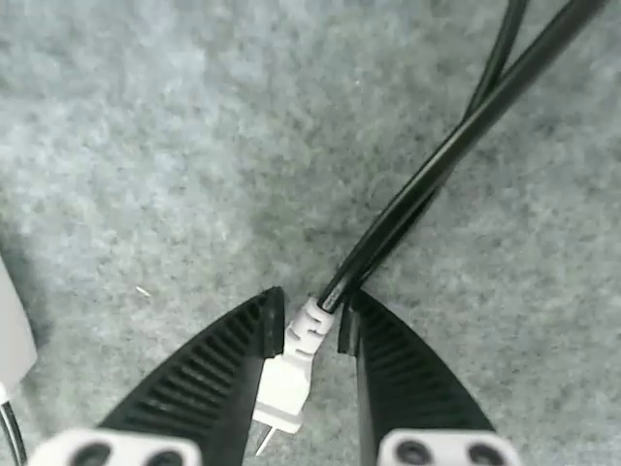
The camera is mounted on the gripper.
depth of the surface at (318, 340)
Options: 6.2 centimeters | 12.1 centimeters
12.1 centimeters

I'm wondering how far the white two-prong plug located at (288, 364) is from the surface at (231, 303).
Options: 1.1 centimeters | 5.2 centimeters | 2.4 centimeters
2.4 centimeters

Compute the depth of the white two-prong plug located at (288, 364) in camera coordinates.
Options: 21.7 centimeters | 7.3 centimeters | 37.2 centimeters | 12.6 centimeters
12.6 centimeters

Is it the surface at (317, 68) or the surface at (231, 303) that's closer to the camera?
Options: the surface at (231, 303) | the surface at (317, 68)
the surface at (317, 68)

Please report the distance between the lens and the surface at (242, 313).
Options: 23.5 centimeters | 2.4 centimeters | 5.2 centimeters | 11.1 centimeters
11.1 centimeters

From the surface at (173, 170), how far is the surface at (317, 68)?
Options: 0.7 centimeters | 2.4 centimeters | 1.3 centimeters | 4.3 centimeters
4.3 centimeters

